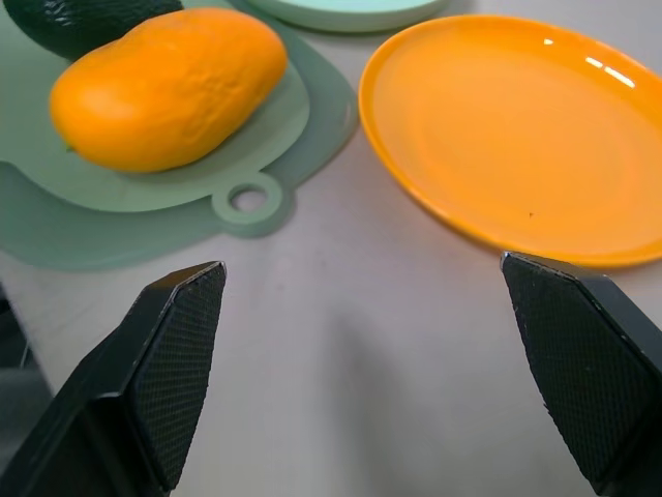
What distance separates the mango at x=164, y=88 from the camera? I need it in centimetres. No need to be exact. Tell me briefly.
Measured from the camera, the mango at x=164, y=88 is 16 cm away.
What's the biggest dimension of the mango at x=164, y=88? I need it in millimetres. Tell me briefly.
A ruler laid along the mango at x=164, y=88 would read about 106 mm.
